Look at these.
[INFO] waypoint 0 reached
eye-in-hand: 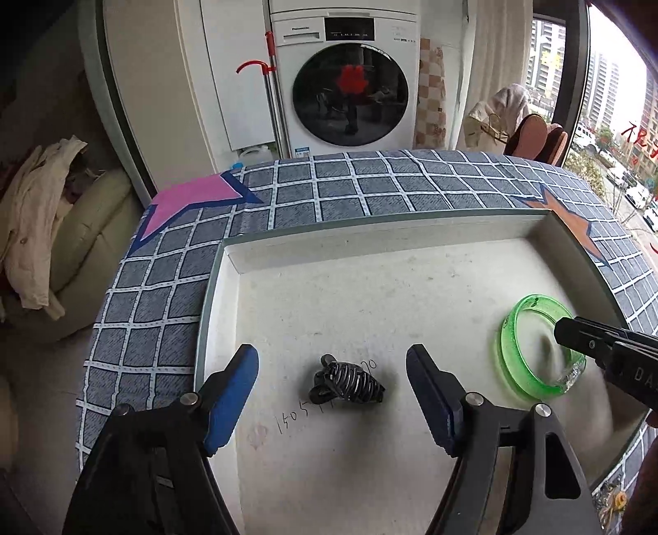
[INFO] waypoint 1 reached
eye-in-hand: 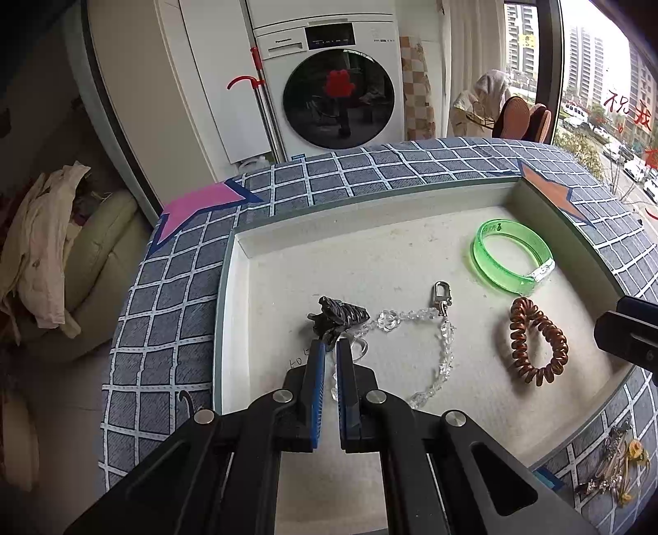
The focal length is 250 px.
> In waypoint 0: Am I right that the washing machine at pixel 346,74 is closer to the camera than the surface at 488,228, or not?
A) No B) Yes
A
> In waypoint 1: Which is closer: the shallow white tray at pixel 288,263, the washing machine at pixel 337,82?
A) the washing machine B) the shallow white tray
B
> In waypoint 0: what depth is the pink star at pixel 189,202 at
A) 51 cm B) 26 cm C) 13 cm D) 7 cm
B
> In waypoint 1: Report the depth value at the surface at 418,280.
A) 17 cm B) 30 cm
A
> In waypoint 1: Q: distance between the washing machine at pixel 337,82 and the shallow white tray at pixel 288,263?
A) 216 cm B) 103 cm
B
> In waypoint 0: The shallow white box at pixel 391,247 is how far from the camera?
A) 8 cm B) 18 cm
B
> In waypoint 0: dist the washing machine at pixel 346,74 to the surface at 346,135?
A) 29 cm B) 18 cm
A
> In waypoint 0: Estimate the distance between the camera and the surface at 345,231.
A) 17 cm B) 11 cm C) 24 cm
A
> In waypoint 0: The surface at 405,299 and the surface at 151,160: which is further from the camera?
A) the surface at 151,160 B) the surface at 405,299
A
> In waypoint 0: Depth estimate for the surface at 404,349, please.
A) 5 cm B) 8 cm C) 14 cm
C
